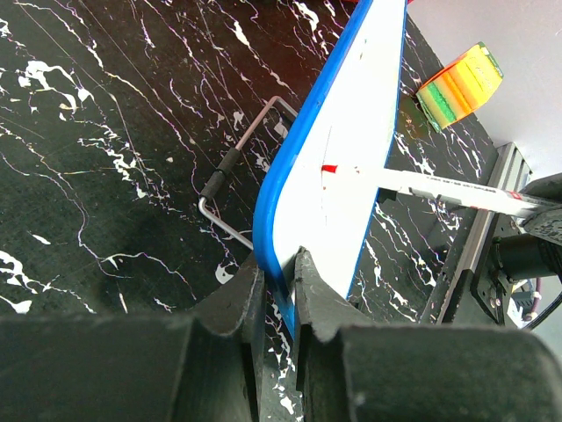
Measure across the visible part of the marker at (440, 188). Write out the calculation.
Actual size ≈ 1.0 cm
Opposite edges: (438, 201), (443, 177)
Size in pixels = √((443 - 438)² + (201 - 177)²) = 25 px
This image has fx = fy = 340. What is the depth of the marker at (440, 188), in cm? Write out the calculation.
Depth = focal length × actual size / size in pixels = 340 × 1.0 / 25 = 13.6 cm
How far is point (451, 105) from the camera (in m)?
0.510
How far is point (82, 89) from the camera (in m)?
0.244
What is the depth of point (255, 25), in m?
0.365
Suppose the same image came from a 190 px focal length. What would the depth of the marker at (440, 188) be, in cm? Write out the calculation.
Depth = focal length × actual size / size in pixels = 190 × 1.0 / 25 = 7.6 cm
